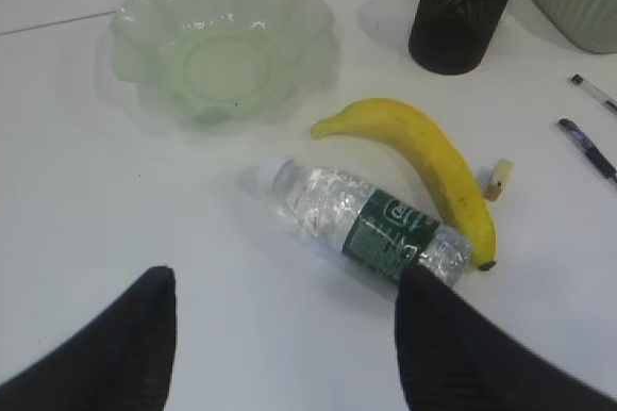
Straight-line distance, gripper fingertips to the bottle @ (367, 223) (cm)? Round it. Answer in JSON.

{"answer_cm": 28}

